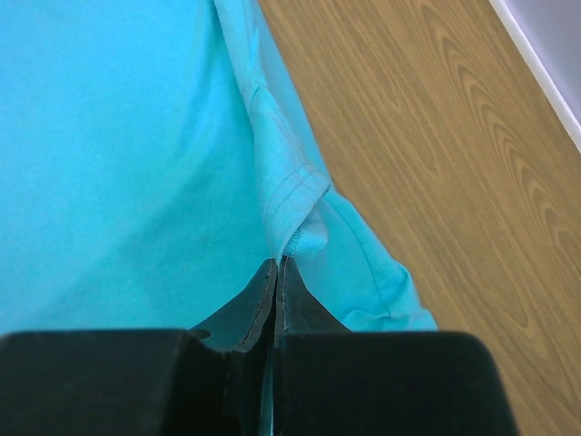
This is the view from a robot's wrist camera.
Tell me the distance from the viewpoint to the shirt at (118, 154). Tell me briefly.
The shirt at (118, 154) appears at a camera distance of 0.269 metres.

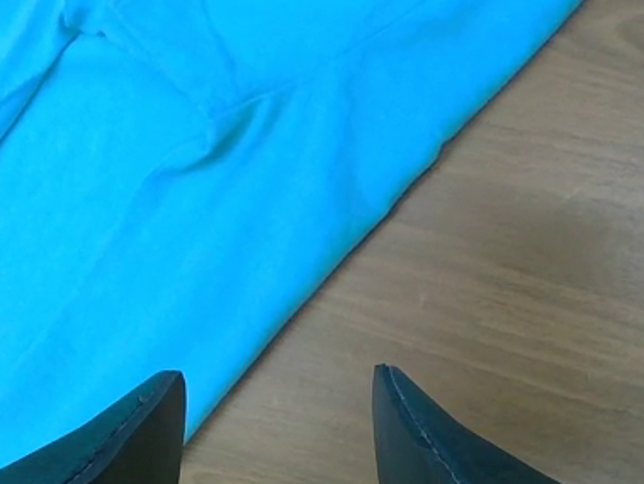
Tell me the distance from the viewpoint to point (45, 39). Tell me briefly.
Point (45, 39) appears at a camera distance of 0.309 metres.

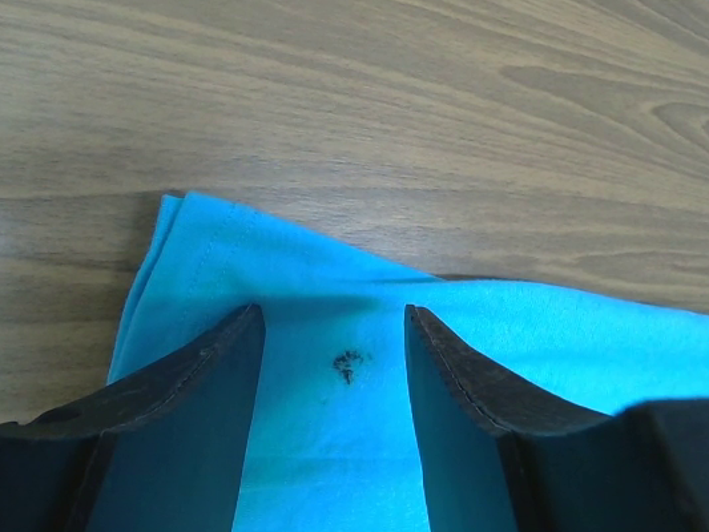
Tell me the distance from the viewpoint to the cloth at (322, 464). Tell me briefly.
The cloth at (322, 464) appears at a camera distance of 0.168 metres.

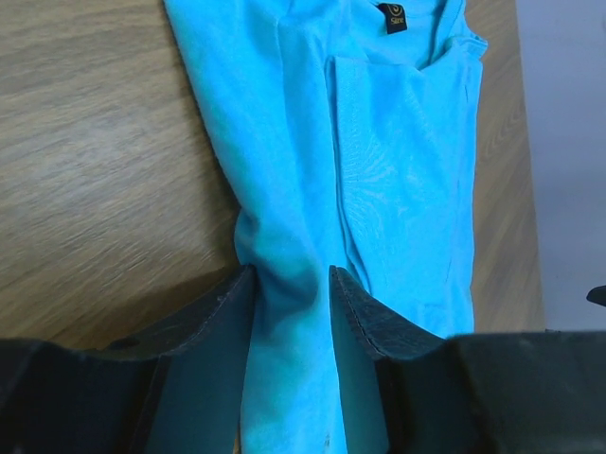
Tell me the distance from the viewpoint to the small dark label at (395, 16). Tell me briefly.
The small dark label at (395, 16) appears at a camera distance of 0.204 metres.

